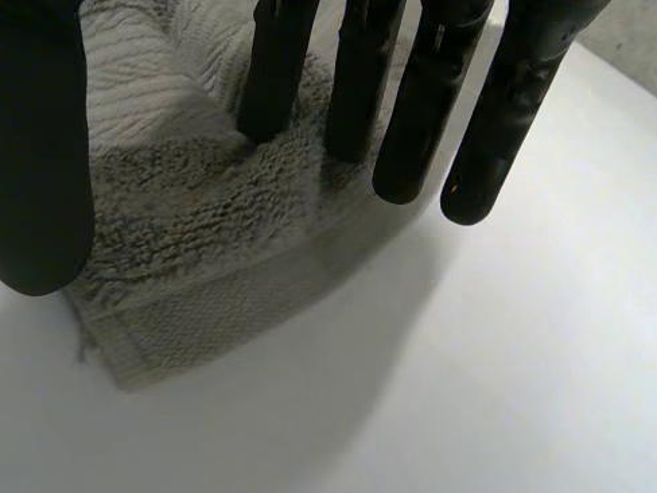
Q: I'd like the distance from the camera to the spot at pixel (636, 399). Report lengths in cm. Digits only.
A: 17.9
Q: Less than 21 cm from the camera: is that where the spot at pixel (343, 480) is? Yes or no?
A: yes
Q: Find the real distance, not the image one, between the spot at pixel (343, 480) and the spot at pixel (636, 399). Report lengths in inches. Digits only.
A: 4.7
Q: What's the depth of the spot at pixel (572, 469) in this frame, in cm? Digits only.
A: 14.4
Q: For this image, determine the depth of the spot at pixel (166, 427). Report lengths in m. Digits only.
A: 0.100
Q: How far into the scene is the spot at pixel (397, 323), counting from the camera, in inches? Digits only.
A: 5.8
